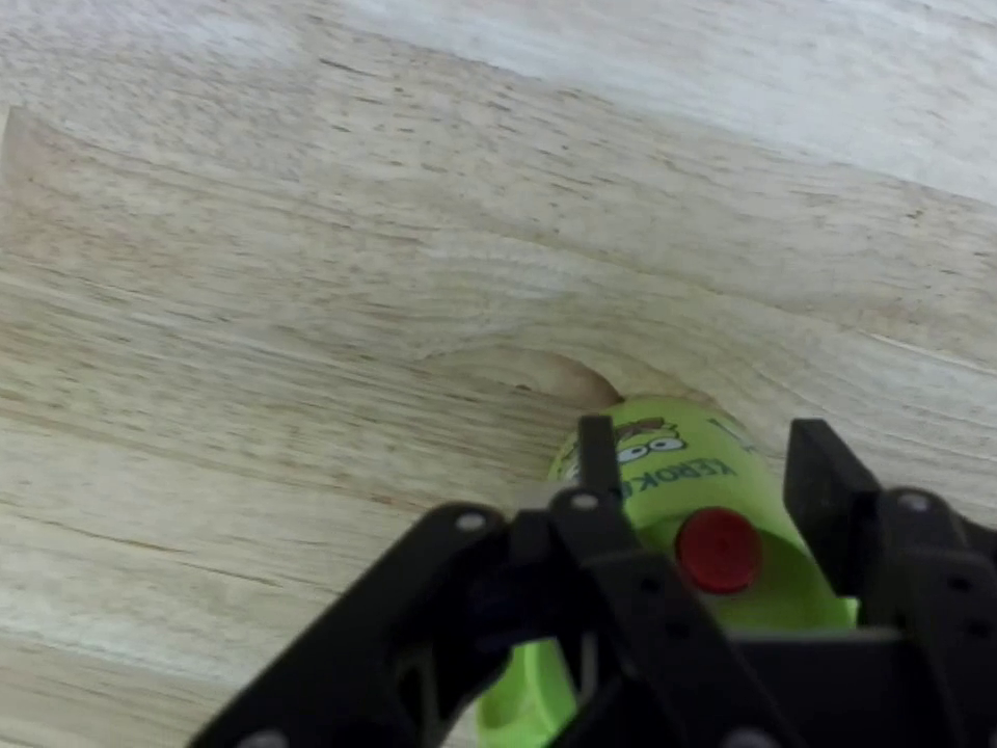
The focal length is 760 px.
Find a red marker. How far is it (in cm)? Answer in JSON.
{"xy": [721, 552], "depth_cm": 15.9}
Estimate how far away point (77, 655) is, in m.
0.304
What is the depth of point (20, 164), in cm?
25.2
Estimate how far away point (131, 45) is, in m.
0.242
